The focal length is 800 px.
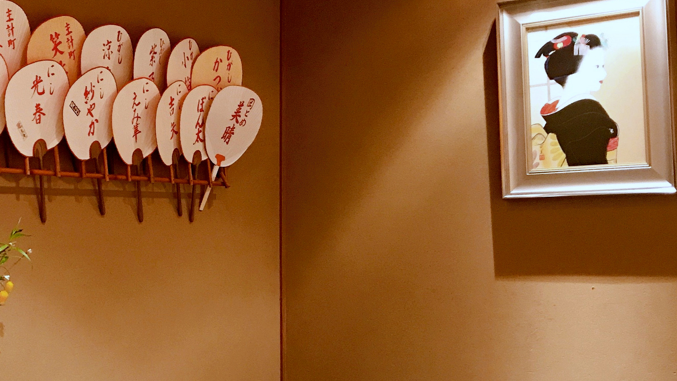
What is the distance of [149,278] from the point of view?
245 cm

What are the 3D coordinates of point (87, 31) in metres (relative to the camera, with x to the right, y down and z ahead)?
(-0.74, -0.47, 2.28)

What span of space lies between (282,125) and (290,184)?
0.23 metres

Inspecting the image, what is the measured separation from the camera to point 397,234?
2757 millimetres

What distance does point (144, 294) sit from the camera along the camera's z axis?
95.6 inches

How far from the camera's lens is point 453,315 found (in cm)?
265

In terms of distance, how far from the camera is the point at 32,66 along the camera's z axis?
2.02 meters

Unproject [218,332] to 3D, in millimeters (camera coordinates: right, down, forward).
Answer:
(-407, 481, 2684)

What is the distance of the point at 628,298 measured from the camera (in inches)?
96.0

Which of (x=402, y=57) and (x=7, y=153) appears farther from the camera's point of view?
(x=402, y=57)

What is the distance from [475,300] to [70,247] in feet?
4.20

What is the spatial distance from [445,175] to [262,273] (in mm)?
744

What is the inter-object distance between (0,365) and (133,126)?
0.77 meters

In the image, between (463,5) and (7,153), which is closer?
(7,153)

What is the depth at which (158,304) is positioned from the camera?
2.48m

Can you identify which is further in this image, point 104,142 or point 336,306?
point 336,306

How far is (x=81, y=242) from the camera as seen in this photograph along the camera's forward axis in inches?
88.4

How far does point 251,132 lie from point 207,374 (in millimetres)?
824

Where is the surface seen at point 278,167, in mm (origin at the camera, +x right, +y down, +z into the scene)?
(-224, -84, 2967)

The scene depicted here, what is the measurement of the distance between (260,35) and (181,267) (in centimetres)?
92

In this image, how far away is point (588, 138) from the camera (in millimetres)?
2474
